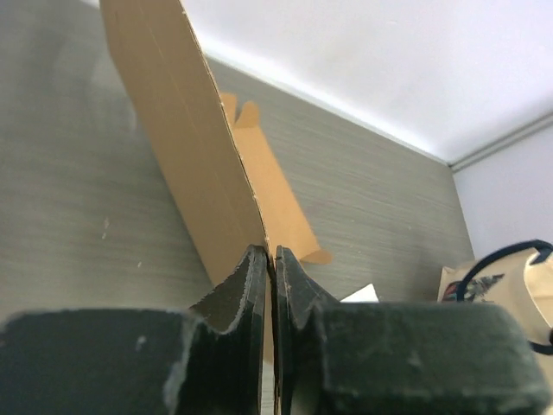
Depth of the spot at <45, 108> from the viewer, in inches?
I'd estimate 17.0 in.
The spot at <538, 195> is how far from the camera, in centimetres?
Maybe 82.2 cm.
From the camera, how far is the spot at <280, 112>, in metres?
Depth: 0.667 m.
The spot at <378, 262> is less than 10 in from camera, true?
No
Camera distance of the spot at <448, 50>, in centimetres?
That's 67.0 cm.
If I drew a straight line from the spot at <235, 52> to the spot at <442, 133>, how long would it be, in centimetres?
I get 59.0 cm.
